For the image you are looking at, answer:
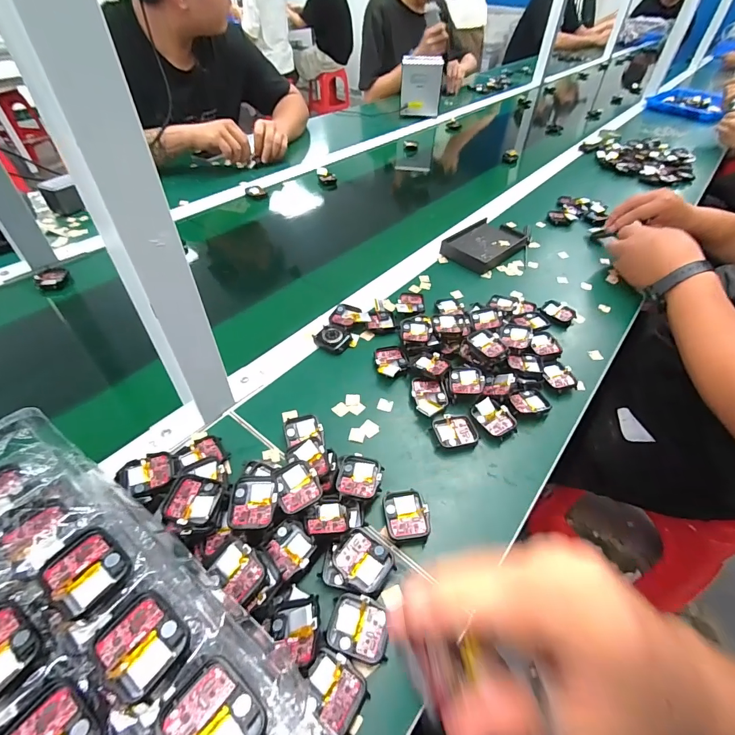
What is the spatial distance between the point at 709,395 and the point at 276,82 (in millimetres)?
1243

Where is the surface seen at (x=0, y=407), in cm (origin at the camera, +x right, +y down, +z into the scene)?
(-56.0, 6.1, 59.9)

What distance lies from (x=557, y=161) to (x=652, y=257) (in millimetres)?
614

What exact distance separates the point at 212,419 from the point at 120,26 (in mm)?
936

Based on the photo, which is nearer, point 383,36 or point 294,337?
point 294,337

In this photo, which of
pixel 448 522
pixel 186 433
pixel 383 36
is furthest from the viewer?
pixel 383 36

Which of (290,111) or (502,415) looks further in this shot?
(290,111)

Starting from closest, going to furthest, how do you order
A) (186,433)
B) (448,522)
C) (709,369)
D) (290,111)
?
(448,522) < (186,433) < (709,369) < (290,111)

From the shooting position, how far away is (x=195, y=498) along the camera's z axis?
1.029ft

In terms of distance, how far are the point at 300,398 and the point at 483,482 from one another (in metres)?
0.21

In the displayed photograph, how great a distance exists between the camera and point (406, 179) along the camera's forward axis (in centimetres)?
170.0

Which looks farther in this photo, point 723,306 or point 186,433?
point 723,306

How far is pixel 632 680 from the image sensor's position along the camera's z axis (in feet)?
0.48

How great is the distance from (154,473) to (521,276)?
0.58 metres

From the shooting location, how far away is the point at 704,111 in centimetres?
136.0

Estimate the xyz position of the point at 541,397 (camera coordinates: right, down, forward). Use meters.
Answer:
(0.197, 0.035, 0.446)

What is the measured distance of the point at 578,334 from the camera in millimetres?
543

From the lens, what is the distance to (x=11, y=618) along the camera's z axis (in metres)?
0.21

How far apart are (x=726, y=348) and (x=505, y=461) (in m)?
0.31

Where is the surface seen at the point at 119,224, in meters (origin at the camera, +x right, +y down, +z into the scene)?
(-0.165, -0.095, 0.261)

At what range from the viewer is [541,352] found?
0.49 metres

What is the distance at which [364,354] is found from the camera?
1.610ft

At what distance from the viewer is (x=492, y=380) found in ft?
1.51
